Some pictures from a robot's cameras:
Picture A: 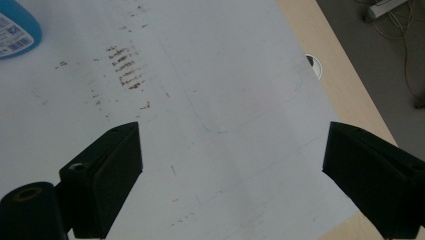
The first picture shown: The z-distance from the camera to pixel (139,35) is three hundred twenty-three millimetres.
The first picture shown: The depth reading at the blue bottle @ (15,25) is two hundred fifty-eight millimetres.
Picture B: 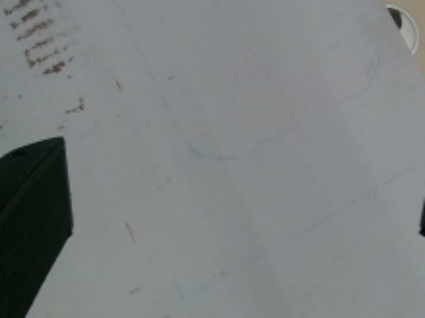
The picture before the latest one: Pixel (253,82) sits three hundred thirty-seven millimetres from the camera.
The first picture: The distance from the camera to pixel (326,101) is three hundred fifty millimetres.
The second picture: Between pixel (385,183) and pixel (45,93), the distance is two hundred sixty-seven millimetres.
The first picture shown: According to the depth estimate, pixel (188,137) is three hundred eleven millimetres from the camera.
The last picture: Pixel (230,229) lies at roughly three hundred thirteen millimetres from the camera.
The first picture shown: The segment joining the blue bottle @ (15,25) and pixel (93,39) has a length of eighty-four millimetres.
